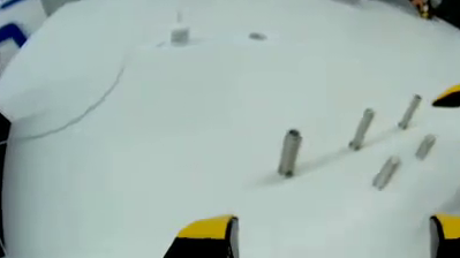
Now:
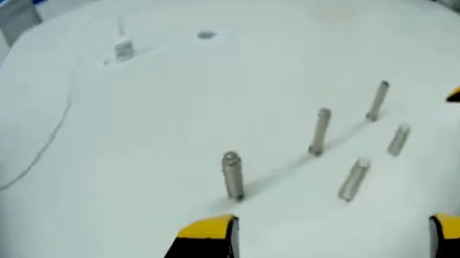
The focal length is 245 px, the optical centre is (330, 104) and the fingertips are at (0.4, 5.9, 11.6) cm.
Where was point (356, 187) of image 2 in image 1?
[387, 180]
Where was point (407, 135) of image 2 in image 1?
[432, 144]
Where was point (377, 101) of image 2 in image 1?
[409, 112]
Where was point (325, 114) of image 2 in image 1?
[370, 114]
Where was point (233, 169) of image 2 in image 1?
[292, 145]
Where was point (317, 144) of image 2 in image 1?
[358, 140]
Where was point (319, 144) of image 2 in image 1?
[360, 140]
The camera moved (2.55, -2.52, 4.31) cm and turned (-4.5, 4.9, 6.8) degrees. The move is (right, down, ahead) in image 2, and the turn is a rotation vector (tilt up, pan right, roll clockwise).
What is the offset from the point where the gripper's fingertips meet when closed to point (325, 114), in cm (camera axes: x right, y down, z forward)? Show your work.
Same point in image 1: (370, 114)
Lens distortion: small
Without the rotation = (370, 114) rotated by (4.5, -4.9, -6.8) degrees = (349, 91)
Shift in x = 349 - 325 = 24 px
Pixels from centre = 349 - 330 = 19 px
Depth = (focal length × move right - pixels from centre × move ahead) / shift = (245 × 2.55 - 19 × 4.31) / 24 = (624.75 - 81.89) / 24 = 542.86 / 24 = 22.6 cm
Right of the camera = (x - centre x) × depth / focal length = (325 - 330) × 22.6 / 245 = -0.5 cm
Down from the camera = (y - centre y) × depth / focal length = (114 - 104) × 22.6 / 245 = 0.9 cm
Offset = (right, down, depth) - fingertips = (-0.5, 0.9, 22.6) - (0.4, 5.9, 11.6) = (-0.9, -5.0, 11.0) cm
Between the fingers? no
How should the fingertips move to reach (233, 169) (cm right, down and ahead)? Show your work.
Same point in image 1: (292, 145)
Lens distortion: too large to triangulate
Depth ≈ 17.0 cm
Right of the camera ≈ -7.3 cm
Down from the camera ≈ 4.9 cm
Offset = (right, down, depth) - fingertips = (-7.3, 4.9, 17.0) - (0.4, 5.9, 11.6) = (-7.7, -1.0, 5.4) cm
Between the fingers? no
